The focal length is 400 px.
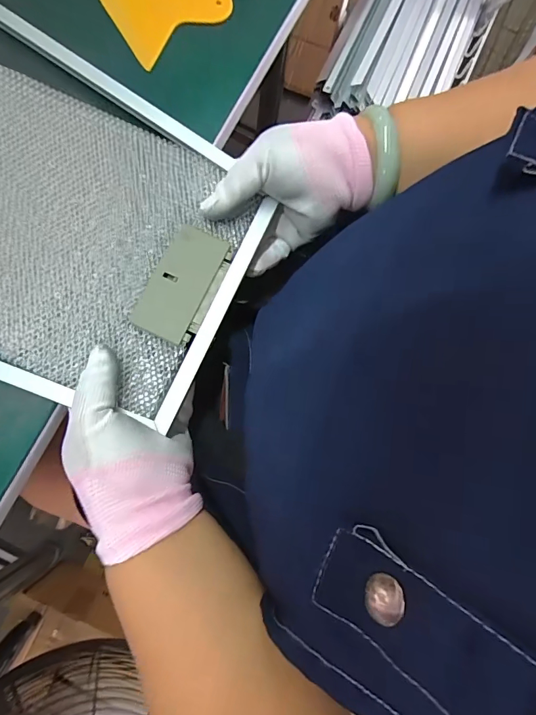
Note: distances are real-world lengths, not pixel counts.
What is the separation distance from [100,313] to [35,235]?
80mm

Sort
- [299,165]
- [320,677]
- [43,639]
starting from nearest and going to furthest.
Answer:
1. [320,677]
2. [299,165]
3. [43,639]

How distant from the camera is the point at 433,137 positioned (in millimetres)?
288

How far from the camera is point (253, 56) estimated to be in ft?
2.021

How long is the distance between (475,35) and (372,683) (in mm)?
815

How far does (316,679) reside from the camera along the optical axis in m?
0.153

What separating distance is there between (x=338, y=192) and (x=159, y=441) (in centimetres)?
21.5

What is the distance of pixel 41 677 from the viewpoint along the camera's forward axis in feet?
1.939

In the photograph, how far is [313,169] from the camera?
11.08 inches

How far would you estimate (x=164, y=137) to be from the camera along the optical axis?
0.321 metres

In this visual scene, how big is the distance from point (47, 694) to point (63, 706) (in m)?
0.028

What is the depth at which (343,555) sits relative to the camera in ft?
0.455

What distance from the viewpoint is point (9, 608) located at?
75.5 centimetres

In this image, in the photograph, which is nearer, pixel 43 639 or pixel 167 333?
pixel 167 333

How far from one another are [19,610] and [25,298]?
2.453 feet

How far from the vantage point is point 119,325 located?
289 millimetres

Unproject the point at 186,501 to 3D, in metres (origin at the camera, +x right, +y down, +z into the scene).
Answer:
(-0.051, 0.090, 0.252)

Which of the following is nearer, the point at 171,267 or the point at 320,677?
the point at 320,677

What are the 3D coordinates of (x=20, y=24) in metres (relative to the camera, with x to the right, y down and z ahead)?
(-0.198, -0.267, 0.324)

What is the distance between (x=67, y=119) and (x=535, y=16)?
3.127 feet

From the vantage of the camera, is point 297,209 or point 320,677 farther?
point 297,209

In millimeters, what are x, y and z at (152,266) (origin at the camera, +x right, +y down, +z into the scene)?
(-85, -67, 298)

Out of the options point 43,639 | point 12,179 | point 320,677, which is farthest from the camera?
point 43,639
